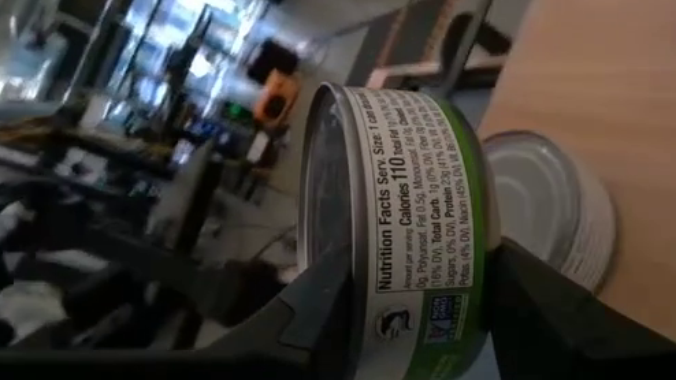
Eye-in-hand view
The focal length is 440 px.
<question>camera to the spot at pixel <567, 372> distance pls
Measure in centimetres. Tell me briefly.</question>
<answer>Approximately 5.9 cm.</answer>
<question>Find the depth of the spot at pixel <170, 30>. Measure in centimetres. Tell me briefly.</question>
<answer>The depth is 413.4 cm.</answer>
<question>depth from camera for the spot at pixel <649, 79>
Measure in centimetres. Tell me briefly.</question>
<answer>Around 18.5 cm.</answer>
<question>quick q: the spot at pixel <485, 201> farther from cam than the spot at pixel <533, 317>? (yes/no)</question>
<answer>Yes</answer>
